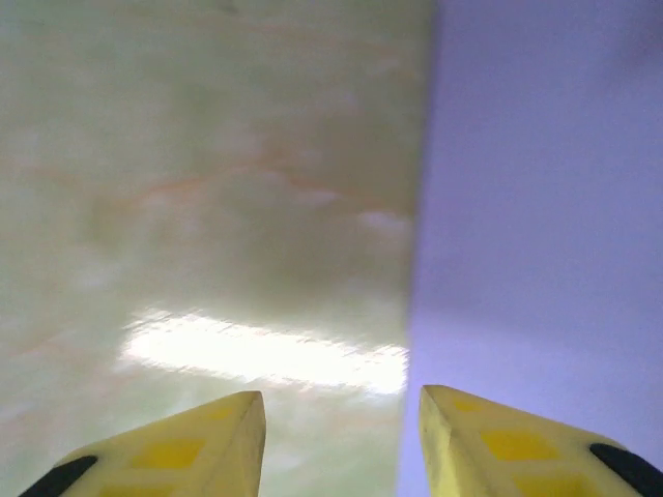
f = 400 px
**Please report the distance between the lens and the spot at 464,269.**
0.123m

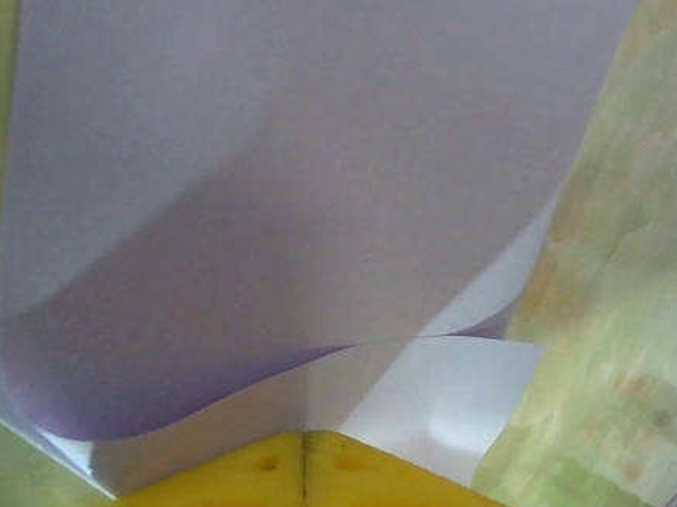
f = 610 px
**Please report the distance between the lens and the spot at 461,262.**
0.111m

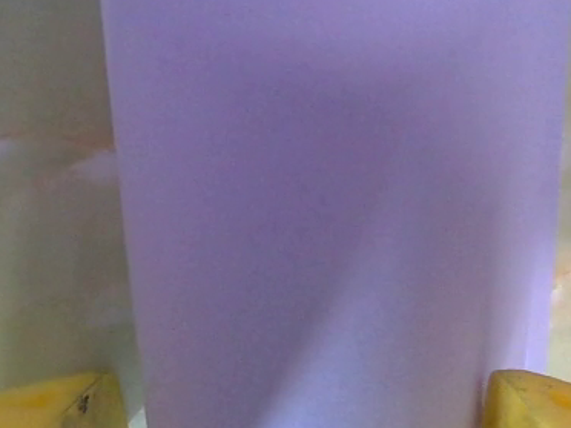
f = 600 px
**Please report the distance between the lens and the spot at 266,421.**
0.085m

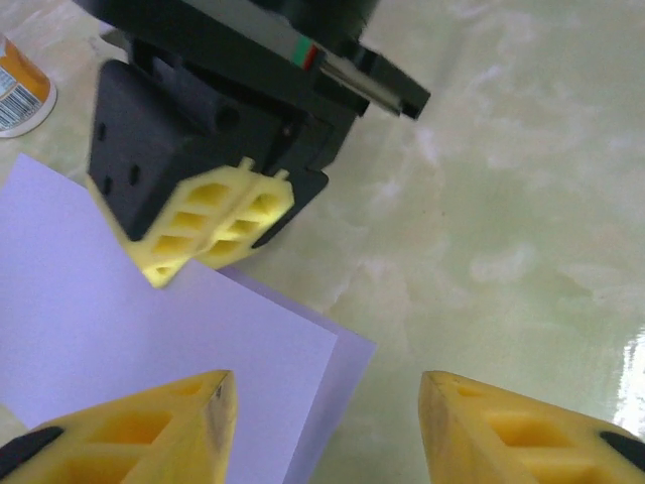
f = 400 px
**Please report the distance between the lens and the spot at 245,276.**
0.174m

